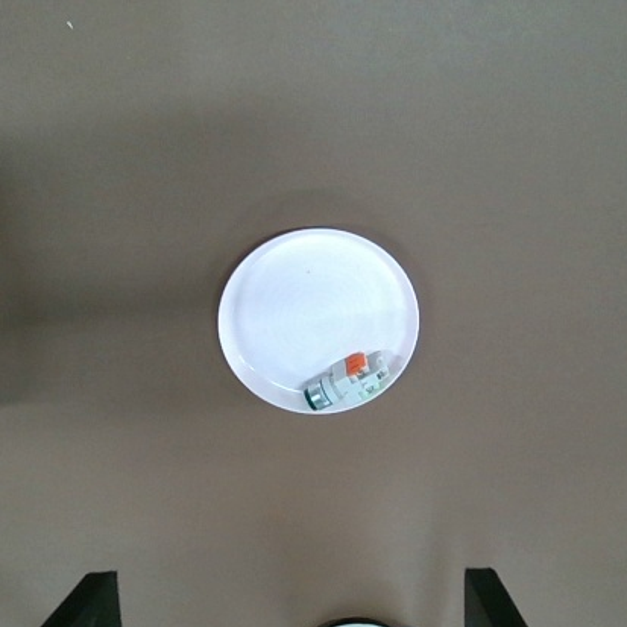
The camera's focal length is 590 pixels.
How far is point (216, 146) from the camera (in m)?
0.483
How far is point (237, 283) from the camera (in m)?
0.524
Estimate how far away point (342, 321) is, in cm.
55.6
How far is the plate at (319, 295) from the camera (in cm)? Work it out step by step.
True size ~ 18.4 cm
Opposite edges: (219, 321), (418, 321)
Apparent size = 418 - 219 = 199 px
Distance = focal length * true size / apparent size = 590 * 18.4 / 199 = 54.6 cm
